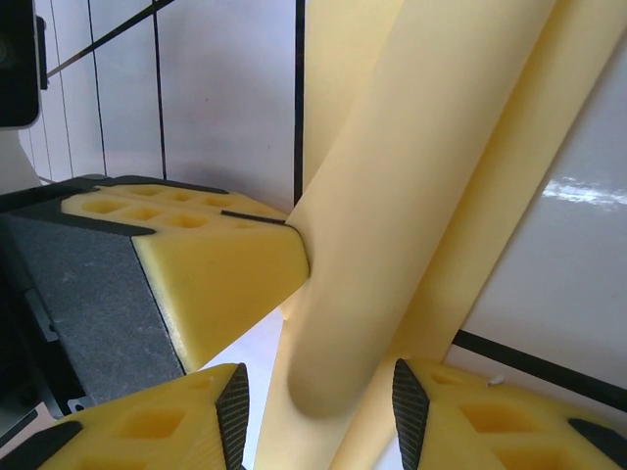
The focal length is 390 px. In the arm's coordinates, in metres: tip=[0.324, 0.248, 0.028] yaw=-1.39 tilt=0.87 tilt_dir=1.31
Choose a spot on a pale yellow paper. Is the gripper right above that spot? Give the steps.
Pale yellow paper: pixel (370, 217)
Where the gripper would land: (333, 376)
Gap right in the image ≈ 0.012 m
Gap up in the image ≈ 0.040 m
Image right, in the arm's axes = (cos(yaw), sin(yaw)) = (cos(-1.39), sin(-1.39)) = (0.180, -0.984)
Image up, in the arm's axes = (-sin(yaw), cos(yaw)) = (0.984, 0.180)
Move = gap right × image right + gap up × image up = 0.012 × (0.180, -0.984) + 0.040 × (0.984, 0.180) = (0.042, -0.005) m
Goal = tip + move = (0.324, 0.248) + (0.042, -0.005) = (0.366, 0.243) m
Distance to move = √(0.042² + (-0.005)²) = 0.042 m
Lined up (within 0.02 m)? 0.042 ≥ 0.02, so no
